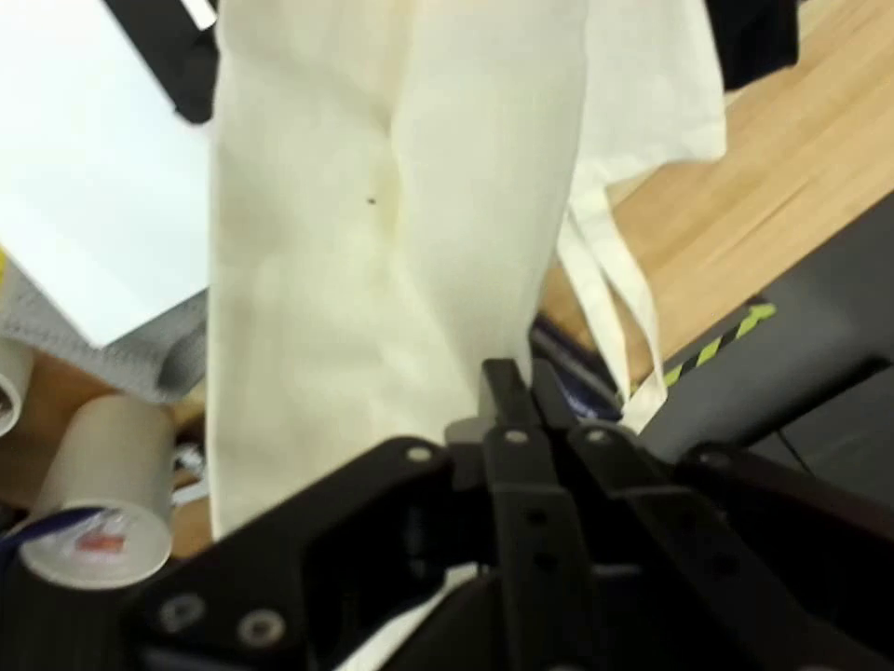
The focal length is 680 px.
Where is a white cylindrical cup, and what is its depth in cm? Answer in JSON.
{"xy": [111, 469], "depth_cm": 48.0}
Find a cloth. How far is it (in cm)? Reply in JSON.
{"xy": [152, 364], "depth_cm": 46.9}
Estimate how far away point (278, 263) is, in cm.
18.7
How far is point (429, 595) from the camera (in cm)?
12.1
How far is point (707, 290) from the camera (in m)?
0.573
